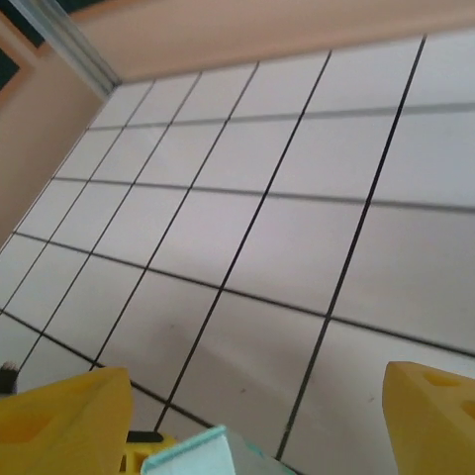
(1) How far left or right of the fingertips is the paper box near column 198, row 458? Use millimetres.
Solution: Left: 22 millimetres
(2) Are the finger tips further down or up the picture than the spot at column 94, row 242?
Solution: Down
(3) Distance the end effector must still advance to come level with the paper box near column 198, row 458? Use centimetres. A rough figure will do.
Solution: Roughly 3 centimetres
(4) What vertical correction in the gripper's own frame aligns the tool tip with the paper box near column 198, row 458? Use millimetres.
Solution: Down: 79 millimetres
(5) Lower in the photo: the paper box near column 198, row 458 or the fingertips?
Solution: The paper box near column 198, row 458
